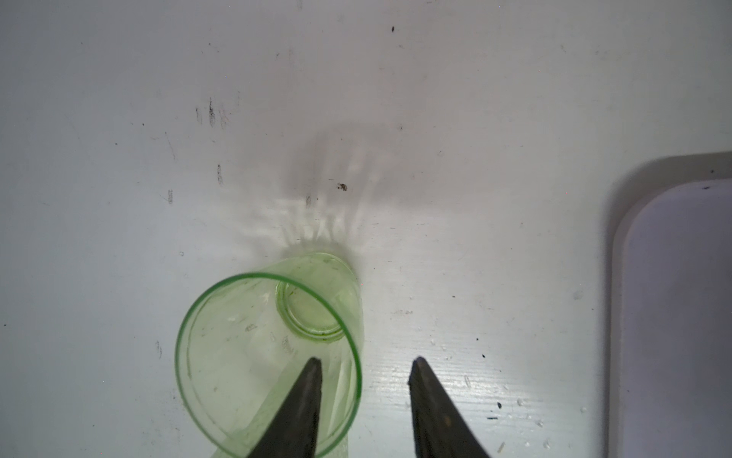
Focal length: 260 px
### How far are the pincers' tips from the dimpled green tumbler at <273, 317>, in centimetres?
10.5 centimetres

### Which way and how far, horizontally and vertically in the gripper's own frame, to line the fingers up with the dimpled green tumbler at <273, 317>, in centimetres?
6.2 centimetres to the left, 4.7 centimetres down

